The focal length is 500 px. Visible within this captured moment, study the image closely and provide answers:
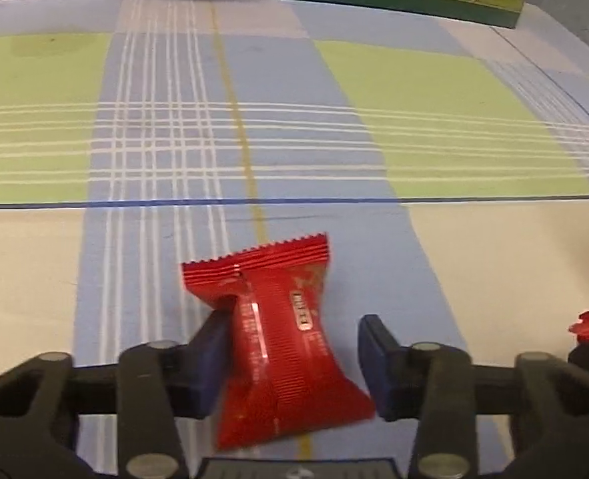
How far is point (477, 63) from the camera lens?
0.376 m

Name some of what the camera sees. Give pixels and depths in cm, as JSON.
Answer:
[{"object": "checked worktop", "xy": [44, 129], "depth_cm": 23.1}]

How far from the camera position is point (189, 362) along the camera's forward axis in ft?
0.336

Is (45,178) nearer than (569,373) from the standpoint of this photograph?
No

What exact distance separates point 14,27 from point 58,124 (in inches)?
5.71

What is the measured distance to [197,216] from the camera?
0.210 meters

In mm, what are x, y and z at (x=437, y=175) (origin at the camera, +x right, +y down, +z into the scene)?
(77, -34, 258)

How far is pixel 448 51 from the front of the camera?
0.383m

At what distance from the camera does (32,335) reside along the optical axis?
0.515 feet

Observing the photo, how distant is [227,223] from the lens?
21.0 centimetres

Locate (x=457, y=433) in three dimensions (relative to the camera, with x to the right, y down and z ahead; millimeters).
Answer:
(25, 30, 70)

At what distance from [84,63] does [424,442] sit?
296mm

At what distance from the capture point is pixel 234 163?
0.777 ft

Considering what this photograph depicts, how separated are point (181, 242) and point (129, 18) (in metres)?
0.228

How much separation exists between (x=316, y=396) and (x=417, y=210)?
0.424 feet

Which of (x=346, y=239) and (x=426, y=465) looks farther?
(x=346, y=239)

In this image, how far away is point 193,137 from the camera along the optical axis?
0.246 meters

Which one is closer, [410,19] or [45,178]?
[45,178]
